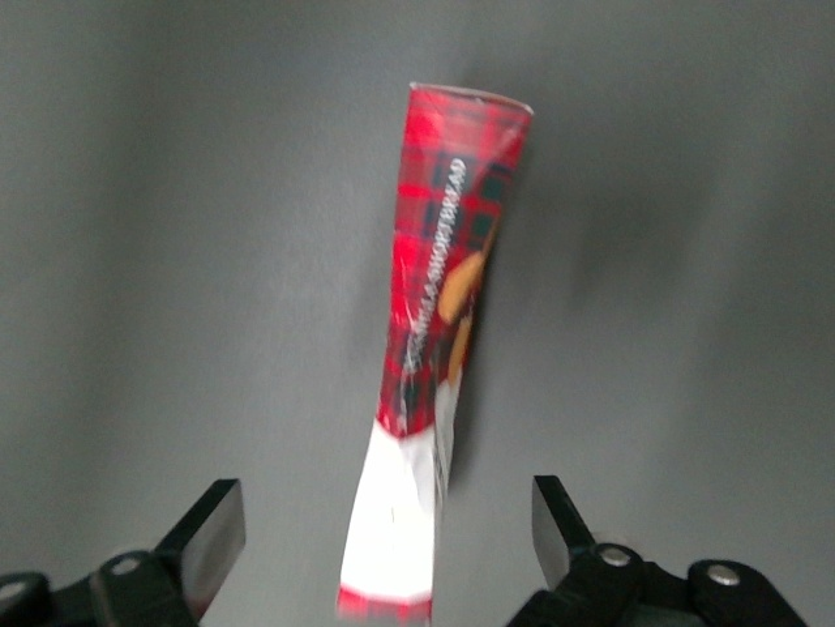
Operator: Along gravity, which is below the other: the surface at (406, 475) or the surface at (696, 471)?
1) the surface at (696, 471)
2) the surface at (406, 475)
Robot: 1
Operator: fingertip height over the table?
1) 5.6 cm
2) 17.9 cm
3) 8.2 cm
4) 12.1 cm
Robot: 4
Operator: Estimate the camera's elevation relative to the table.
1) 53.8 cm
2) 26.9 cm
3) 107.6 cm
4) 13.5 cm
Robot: 2
